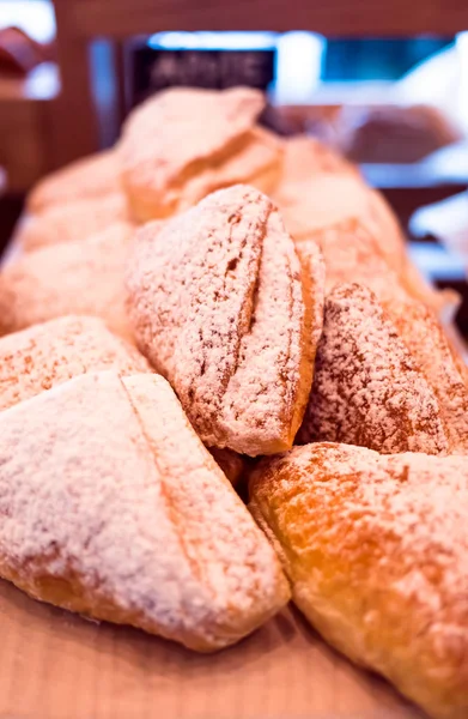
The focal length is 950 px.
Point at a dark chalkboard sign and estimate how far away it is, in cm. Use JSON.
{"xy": [199, 70], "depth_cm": 64.0}
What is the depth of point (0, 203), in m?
0.710
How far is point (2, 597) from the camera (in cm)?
38.8
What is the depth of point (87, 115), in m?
0.651
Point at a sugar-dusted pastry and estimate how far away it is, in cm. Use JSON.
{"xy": [228, 319], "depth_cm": 39.8}
